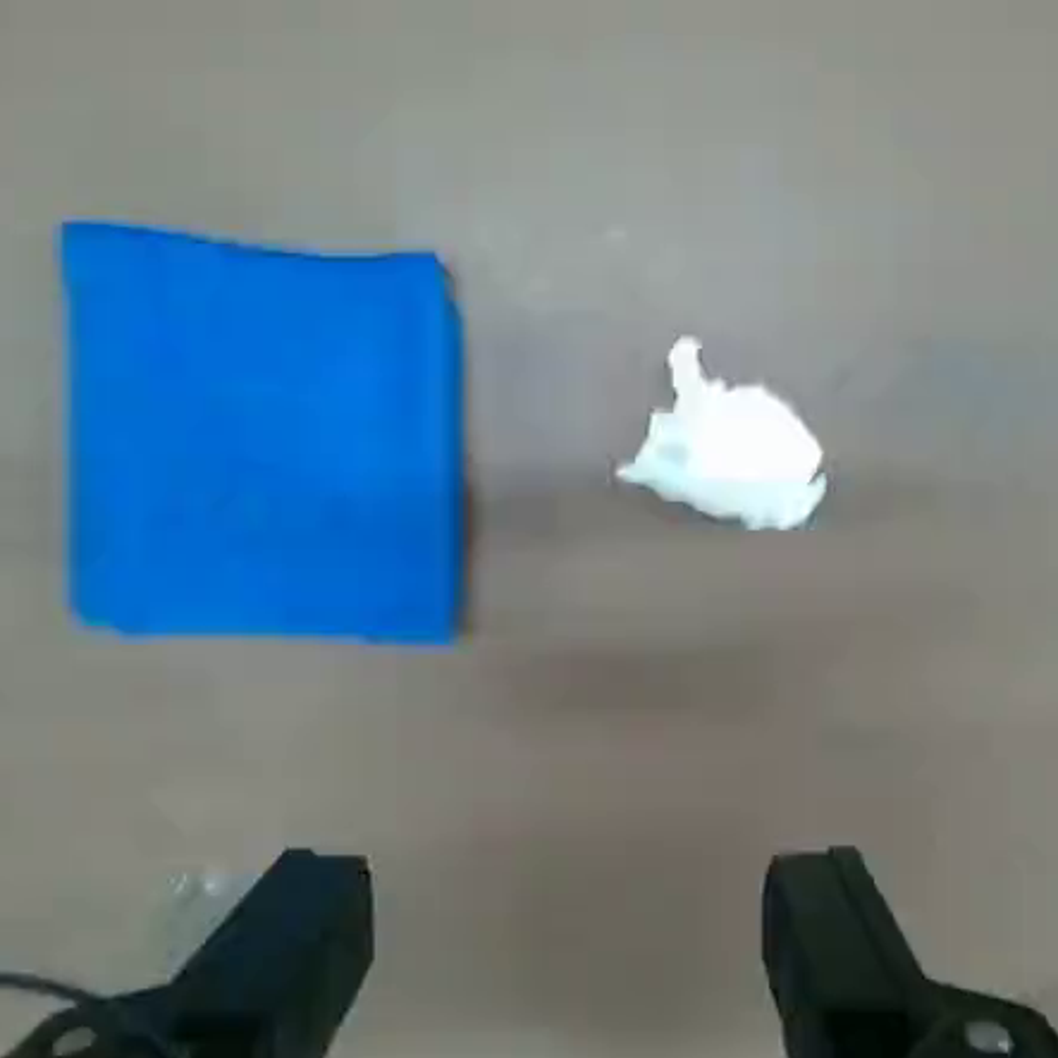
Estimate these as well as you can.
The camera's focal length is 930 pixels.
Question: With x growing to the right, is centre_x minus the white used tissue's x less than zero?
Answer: Yes.

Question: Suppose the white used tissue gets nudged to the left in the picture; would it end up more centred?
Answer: Yes.

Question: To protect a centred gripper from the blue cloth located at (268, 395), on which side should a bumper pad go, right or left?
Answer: Left.

